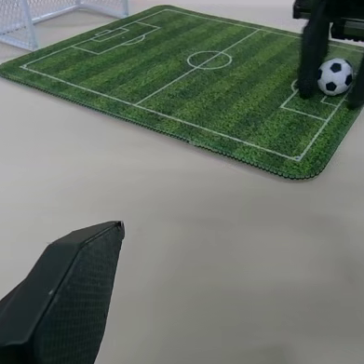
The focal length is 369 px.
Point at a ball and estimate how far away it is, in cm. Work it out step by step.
Position in the image: (333, 77)
Edge pixels: (335, 58), (335, 95)
Size in the image = 95 - 58 = 37 px
Real size ≈ 2.3 cm
Distance from the camera = focal length · real size / size in the image = 369 · 2.3 / 37 = 22.9 cm
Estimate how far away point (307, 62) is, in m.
0.23
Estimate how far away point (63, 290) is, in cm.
6.5
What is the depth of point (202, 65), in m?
0.27
